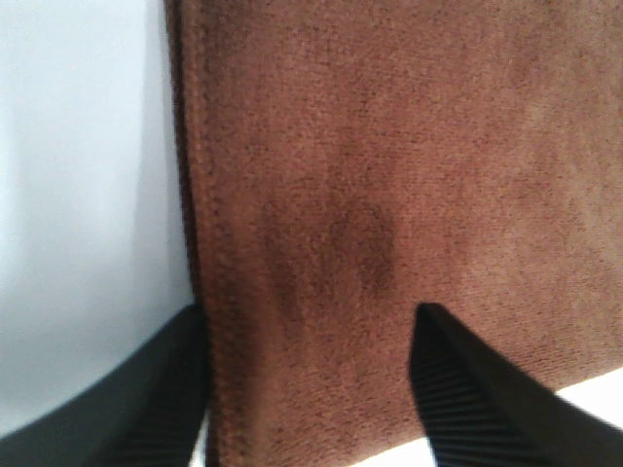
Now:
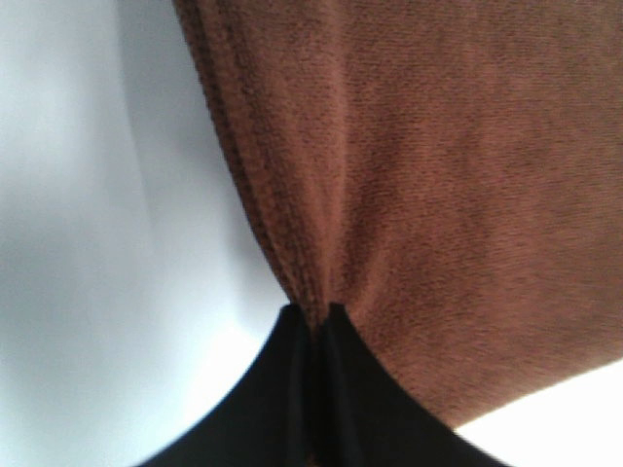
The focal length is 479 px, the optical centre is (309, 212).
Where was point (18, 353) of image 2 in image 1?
out of view
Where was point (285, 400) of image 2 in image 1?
on the gripper
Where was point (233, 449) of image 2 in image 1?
on the gripper
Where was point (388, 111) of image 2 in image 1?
[376, 322]
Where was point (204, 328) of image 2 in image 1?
out of view
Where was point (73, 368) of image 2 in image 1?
out of view
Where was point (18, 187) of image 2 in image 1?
out of view
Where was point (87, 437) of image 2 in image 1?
out of view
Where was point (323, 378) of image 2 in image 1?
on the gripper
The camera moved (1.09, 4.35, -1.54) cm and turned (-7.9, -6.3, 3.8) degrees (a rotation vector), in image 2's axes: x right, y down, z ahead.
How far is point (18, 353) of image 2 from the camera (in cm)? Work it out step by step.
In image 1: out of view, so can't triangulate
Depth by eye ≈ 14.2 cm
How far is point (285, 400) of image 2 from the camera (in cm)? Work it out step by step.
In image 1: it moves with the camera, so can't triangulate
Depth by eye ≈ 7.6 cm
